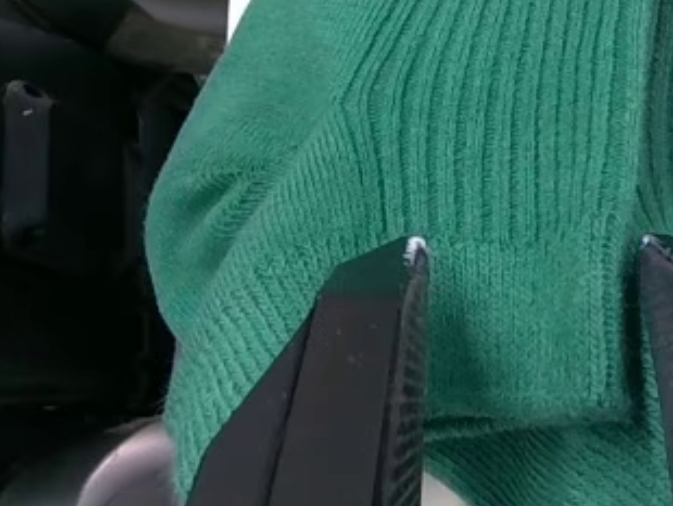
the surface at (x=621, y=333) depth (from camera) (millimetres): 97
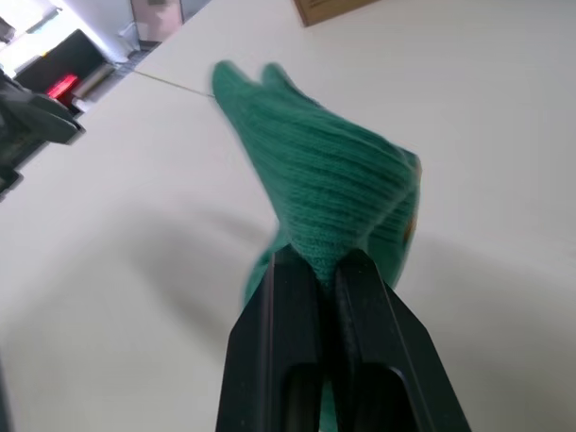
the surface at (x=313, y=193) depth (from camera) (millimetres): 73
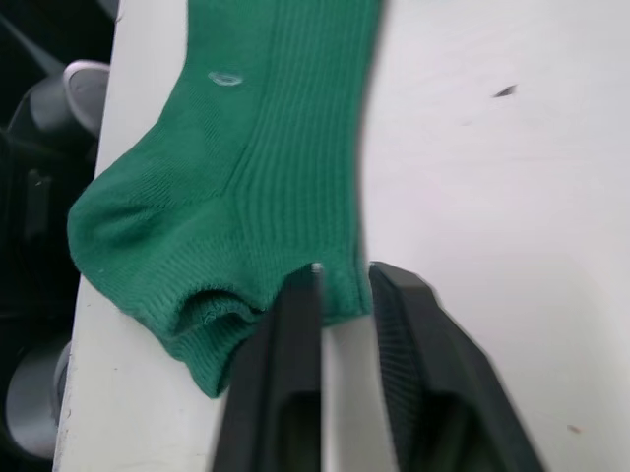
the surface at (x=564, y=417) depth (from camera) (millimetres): 105
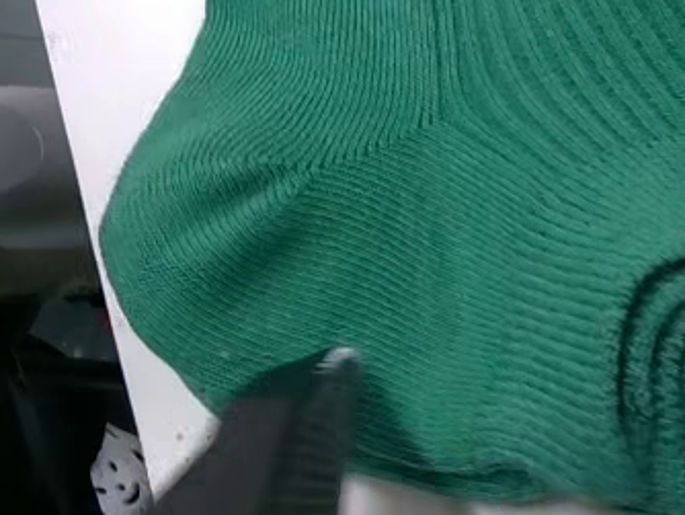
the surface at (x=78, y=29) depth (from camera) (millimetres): 167
